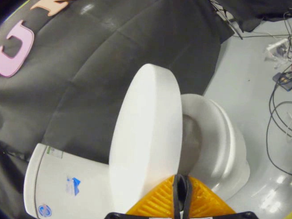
depth of the tank at column 68, row 188	0.315 meters
range to the pale floor at column 251, row 85	0.578 meters
farther one between the surface at column 252, row 194 and the surface at column 203, row 28	the surface at column 203, row 28
the surface at column 84, row 200 depth (from camera)	0.294 meters
nearest pick (the surface at column 251, row 86, the surface at column 184, row 67)	the surface at column 251, row 86
the surface at column 113, row 27 distance from lens	0.557 meters
the surface at column 259, row 65 camera range	0.593 meters
